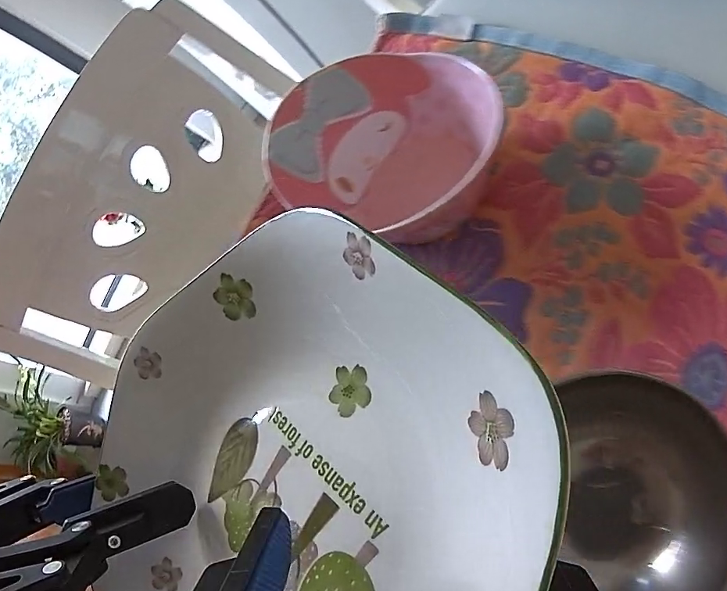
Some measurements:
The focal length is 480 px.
Input: Along the viewing direction, how far away is point (551, 245)?
Output: 248 millimetres
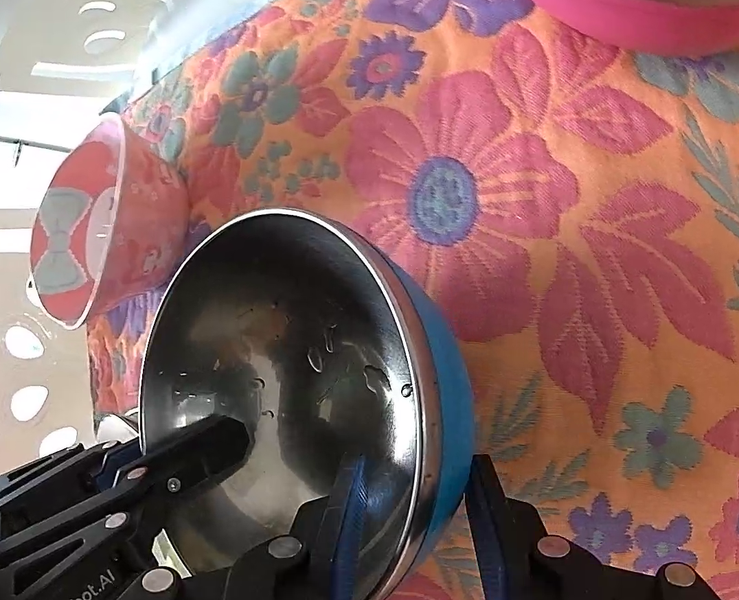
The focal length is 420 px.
Input: Along the viewing direction, how far away is point (478, 268)?
Output: 158 millimetres
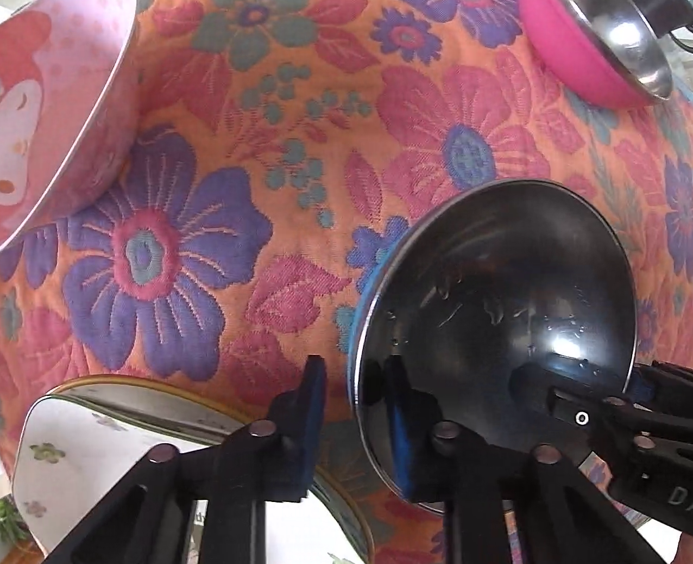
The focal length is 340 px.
Input: Along the viewing direction, how far away is point (592, 343)?
Output: 124 millimetres
